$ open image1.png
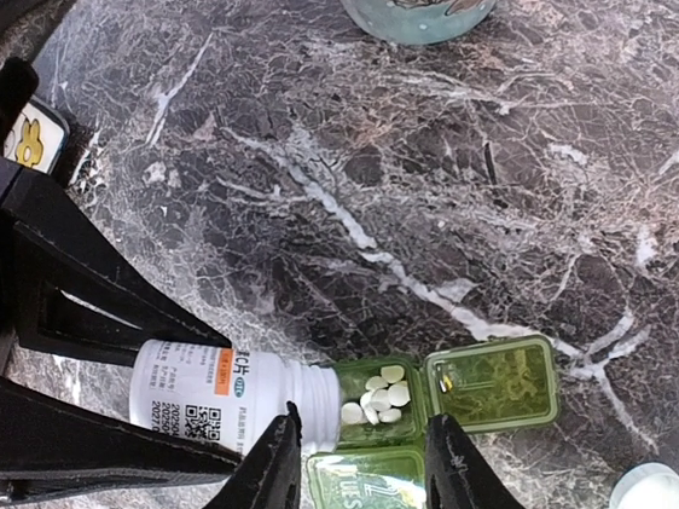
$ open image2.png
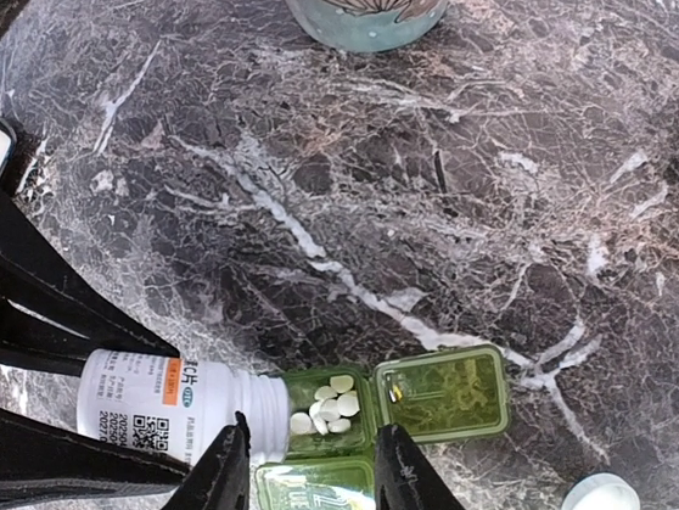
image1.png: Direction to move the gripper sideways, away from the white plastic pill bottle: right.
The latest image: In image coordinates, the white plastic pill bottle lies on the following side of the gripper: left.
